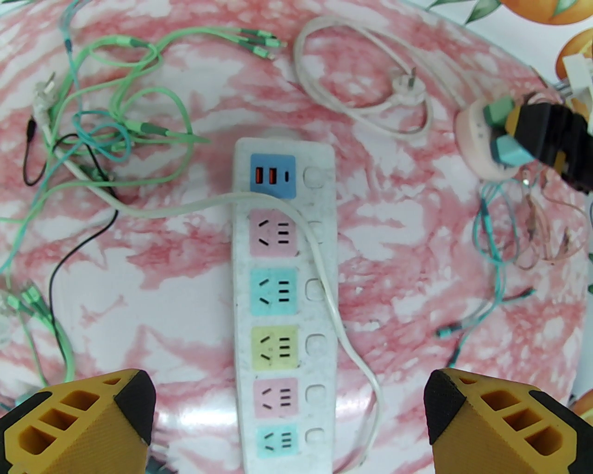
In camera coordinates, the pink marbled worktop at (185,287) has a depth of 0.237 m.
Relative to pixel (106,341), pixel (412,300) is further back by 0.060 m.
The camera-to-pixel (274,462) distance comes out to 0.207 m.
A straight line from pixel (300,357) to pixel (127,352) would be 0.143 m long.
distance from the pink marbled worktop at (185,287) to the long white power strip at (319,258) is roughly 0.107 m
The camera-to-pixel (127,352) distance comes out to 0.221 m.
